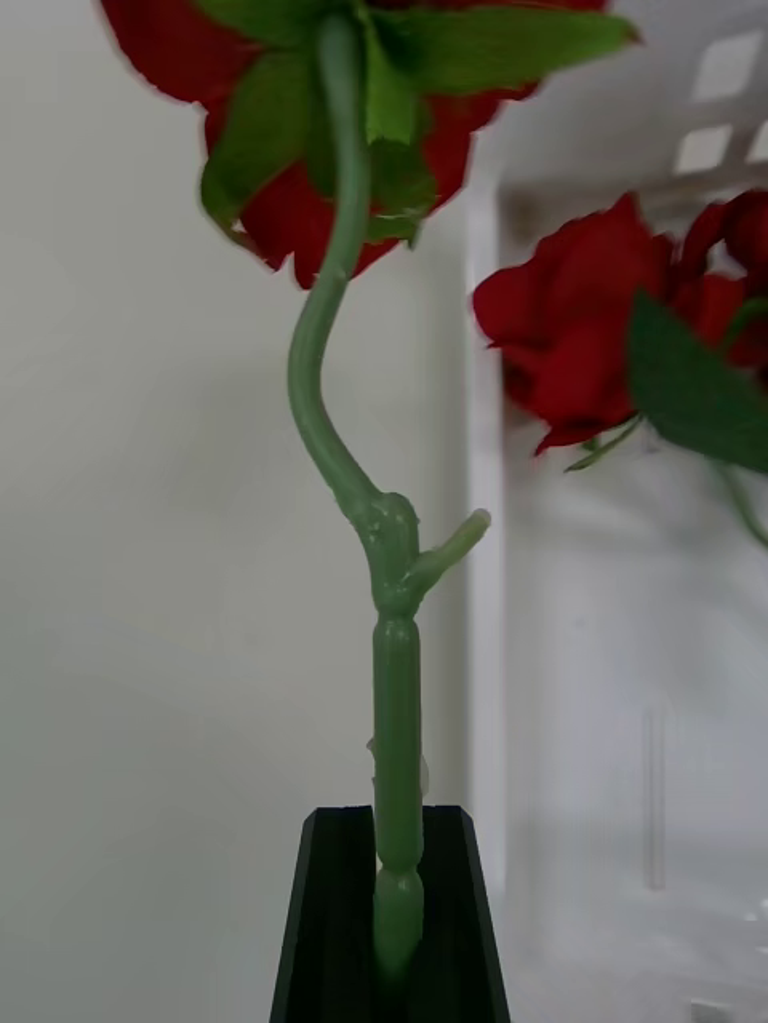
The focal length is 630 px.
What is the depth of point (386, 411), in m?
0.295
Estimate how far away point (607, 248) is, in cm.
20.4
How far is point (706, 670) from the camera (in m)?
0.251
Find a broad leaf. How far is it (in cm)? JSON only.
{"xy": [676, 381], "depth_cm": 17.7}
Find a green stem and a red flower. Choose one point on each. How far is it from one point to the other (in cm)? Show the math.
Green stem: at (735, 488), depth ≈ 24.9 cm
Red flower: at (560, 331), depth ≈ 21.9 cm
Offset in the image plane ≈ 9.5 cm
Depth offset = 24.9 − 21.9 = 3.0 cm
Straight-line distance = √(offset in the image plane² + depth offset²) = √(9.5² + 3.0²) = 10.0 cm
